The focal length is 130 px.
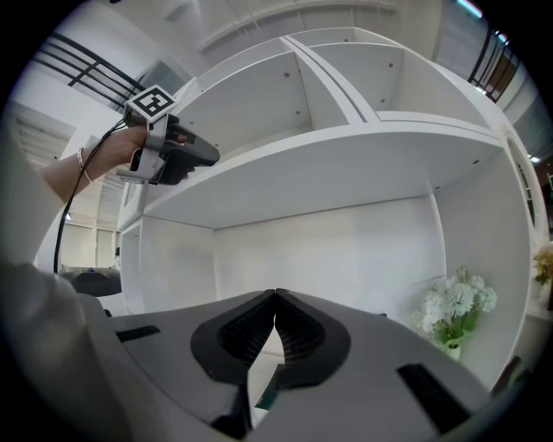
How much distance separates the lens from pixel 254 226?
385mm

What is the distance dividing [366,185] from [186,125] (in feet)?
1.751

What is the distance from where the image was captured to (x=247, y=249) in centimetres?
38.2

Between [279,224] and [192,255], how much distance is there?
0.868ft

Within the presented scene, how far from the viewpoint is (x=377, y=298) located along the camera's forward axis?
0.818 feet

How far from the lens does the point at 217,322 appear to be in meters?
0.055

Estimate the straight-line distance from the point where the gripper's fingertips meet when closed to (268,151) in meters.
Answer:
0.122

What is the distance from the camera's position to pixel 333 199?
9.85 inches

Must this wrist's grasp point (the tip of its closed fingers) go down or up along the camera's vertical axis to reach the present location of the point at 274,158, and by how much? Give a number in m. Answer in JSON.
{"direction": "up", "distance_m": 0.116}

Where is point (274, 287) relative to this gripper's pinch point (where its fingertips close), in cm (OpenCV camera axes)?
(0.1, 12.7, 23.2)

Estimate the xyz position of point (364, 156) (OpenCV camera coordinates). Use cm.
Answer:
(9.6, -7.2, 11.9)

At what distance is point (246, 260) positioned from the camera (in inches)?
14.86

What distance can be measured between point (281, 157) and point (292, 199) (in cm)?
12.0

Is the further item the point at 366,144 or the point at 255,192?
the point at 255,192

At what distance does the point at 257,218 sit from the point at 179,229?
21.6 cm

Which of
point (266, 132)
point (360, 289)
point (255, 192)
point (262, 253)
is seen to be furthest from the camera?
point (266, 132)

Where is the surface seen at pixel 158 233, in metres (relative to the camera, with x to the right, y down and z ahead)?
(-0.276, 0.027, 0.243)

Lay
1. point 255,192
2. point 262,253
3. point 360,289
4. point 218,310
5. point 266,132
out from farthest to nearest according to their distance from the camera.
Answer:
point 266,132 > point 262,253 > point 360,289 > point 255,192 > point 218,310

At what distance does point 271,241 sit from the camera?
0.361 metres

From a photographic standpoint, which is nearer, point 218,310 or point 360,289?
point 218,310

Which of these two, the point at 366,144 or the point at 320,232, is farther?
the point at 320,232

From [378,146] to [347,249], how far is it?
0.827 feet

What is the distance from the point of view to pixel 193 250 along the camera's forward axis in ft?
1.098

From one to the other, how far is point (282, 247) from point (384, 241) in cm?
26.5

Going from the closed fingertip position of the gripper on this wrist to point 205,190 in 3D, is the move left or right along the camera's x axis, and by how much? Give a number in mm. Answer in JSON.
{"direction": "left", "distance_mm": 92}

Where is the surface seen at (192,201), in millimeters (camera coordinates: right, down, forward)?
(-140, -34, 194)

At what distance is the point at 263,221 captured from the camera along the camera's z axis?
377mm
